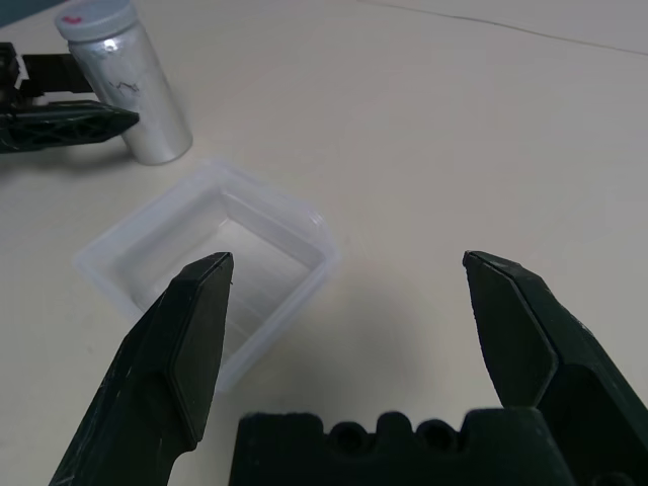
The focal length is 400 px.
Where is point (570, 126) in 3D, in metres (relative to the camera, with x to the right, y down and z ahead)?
(0.206, -0.095, 0.320)

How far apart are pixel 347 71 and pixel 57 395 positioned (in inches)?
14.90

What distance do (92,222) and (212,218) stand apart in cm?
10.4

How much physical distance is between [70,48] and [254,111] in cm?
16.0

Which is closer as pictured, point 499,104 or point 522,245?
point 522,245

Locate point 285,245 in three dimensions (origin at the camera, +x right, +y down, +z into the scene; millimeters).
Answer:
(-21, 2, 270)

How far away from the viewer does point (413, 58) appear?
424 mm

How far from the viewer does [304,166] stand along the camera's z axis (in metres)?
0.325

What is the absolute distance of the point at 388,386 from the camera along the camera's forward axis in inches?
7.91

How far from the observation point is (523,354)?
8.8 cm

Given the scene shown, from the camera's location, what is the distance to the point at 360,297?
0.238 m

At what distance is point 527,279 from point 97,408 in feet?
0.315

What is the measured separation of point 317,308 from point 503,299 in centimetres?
14.8

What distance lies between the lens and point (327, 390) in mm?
204

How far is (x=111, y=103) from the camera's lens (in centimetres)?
30.4

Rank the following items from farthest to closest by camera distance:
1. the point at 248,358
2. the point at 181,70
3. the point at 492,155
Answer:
the point at 181,70, the point at 492,155, the point at 248,358

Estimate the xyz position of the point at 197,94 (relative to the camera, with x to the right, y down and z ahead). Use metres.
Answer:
(-0.128, -0.160, 0.429)

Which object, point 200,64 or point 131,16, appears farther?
point 200,64

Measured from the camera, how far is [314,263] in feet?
0.844

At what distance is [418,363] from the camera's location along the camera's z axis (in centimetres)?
20.7

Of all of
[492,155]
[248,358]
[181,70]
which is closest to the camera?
[248,358]

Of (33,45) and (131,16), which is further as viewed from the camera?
(33,45)

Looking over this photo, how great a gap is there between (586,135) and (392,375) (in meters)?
0.254
